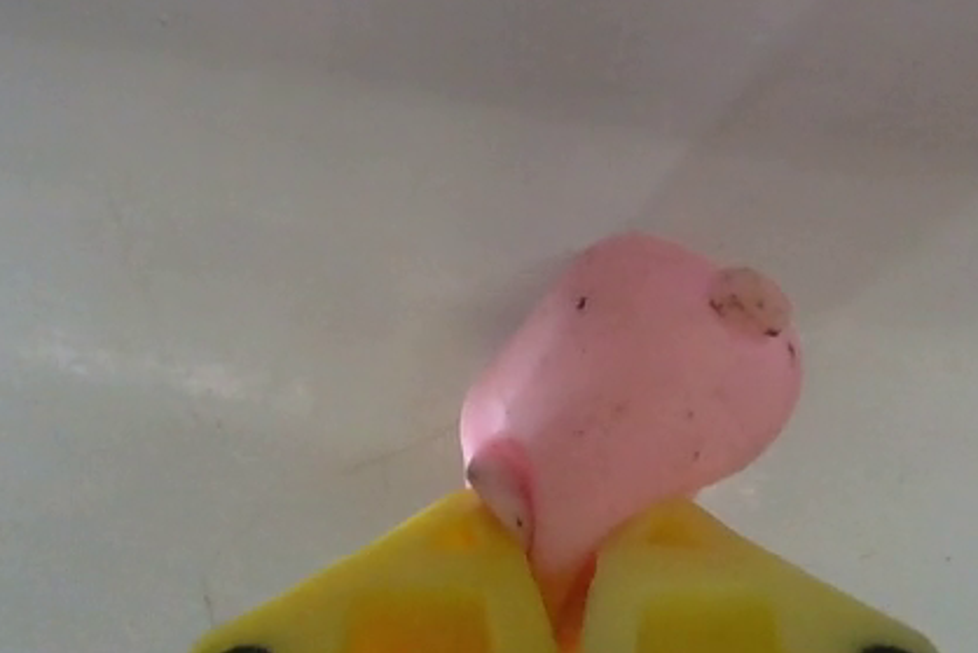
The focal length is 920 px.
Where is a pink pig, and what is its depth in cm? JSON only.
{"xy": [630, 387], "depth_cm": 9.0}
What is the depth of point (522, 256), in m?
0.105
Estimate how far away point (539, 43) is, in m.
0.099
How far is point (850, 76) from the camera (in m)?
0.101
